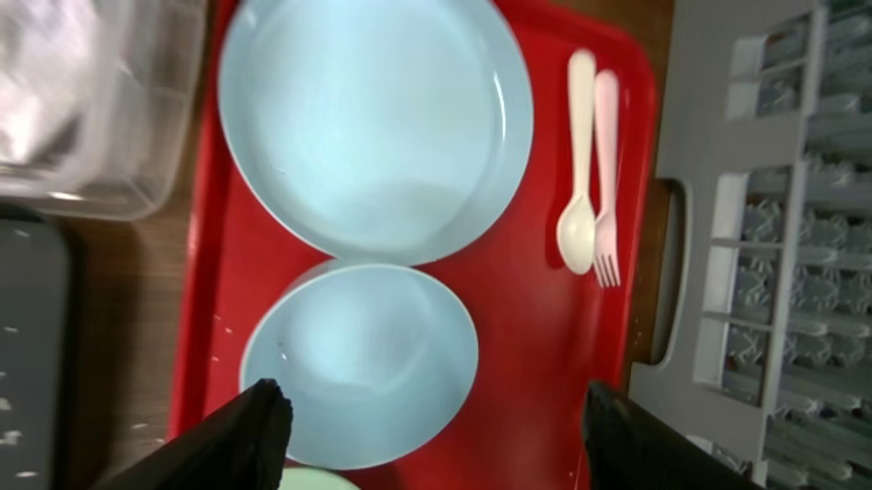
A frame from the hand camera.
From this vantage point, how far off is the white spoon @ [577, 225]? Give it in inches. About 13 inches from the camera.
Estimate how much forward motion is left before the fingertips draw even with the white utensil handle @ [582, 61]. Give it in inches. Around 11 inches to go.
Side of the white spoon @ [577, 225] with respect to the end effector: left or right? Right for the white spoon @ [577, 225].
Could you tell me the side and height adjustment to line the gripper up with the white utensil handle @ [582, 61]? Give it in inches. 4 inches to the right and 2 inches up should do it.
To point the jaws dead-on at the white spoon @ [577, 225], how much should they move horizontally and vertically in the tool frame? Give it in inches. Aligning the claw with the white spoon @ [577, 225] in the gripper frame takes 4 inches to the right and 2 inches down.
